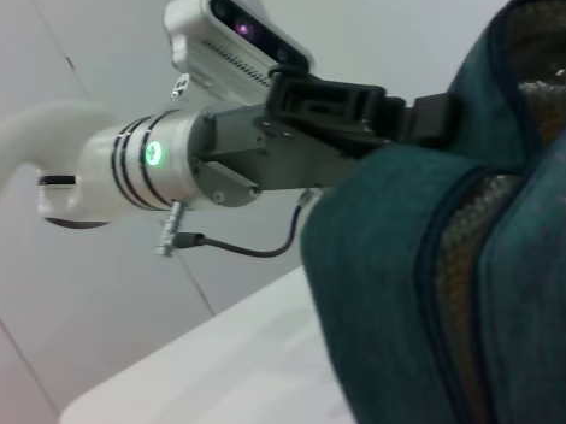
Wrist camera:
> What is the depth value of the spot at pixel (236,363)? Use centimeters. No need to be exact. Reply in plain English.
From the viewpoint of this photo, the spot at pixel (236,363) is 65cm away.
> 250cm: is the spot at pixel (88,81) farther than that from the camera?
nope
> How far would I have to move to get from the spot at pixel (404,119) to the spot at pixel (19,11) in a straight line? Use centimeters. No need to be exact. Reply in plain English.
The distance separating the spot at pixel (404,119) and the spot at pixel (19,11) is roughly 117cm.
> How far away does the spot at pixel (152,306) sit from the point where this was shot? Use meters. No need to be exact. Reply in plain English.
From the lens, the spot at pixel (152,306) is about 1.42m away.
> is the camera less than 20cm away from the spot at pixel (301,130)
nope
